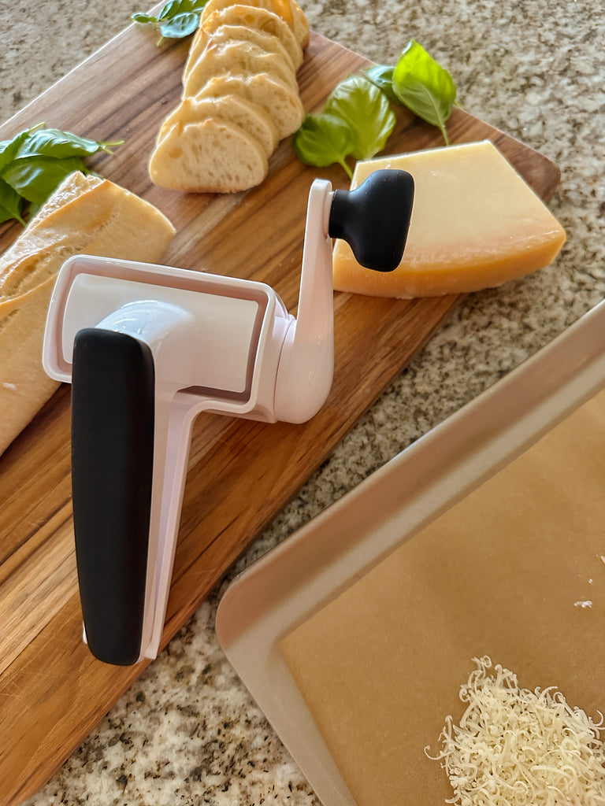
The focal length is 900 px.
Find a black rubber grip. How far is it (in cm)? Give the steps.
Position in the image: (113, 485)
Opposite edges: (110, 330), (113, 662)
Span in the image = √((113 − 110)² + (662 − 330)²) = 332 px
Actual span ≈ 13.2 cm
Distance = focal length × actual span / span in the image = 900 × 13.2 / 332 = 35.8 cm
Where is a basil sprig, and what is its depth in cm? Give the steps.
Position in the image: (376, 109)
Opposite edges: (295, 153), (445, 70)
Span in the image = √((445 − 295)² + (153 − 70)²) = 171 px
Actual span ≈ 9.5 cm
Distance = focal length × actual span / span in the image = 900 × 9.5 / 171 = 50.0 cm
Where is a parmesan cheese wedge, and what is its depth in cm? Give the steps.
Position in the image: (458, 226)
Opposite edges: (333, 263), (541, 201)
Span in the image = √((541 − 333)² + (263 − 201)²) = 217 px
Actual span ≈ 11.1 cm
Distance = focal length × actual span / span in the image = 900 × 11.1 / 217 = 46.0 cm
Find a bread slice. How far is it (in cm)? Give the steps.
Position in the image: (227, 113)
Opposite edges: (171, 112), (274, 125)
Span in the image = √((274 − 171)² + (125 − 112)²) = 104 px
Actual span ≈ 5.5 cm
Distance = focal length × actual span / span in the image = 900 × 5.5 / 104 = 47.6 cm
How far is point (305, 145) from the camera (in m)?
0.498
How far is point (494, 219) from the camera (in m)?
0.458
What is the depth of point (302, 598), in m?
0.418
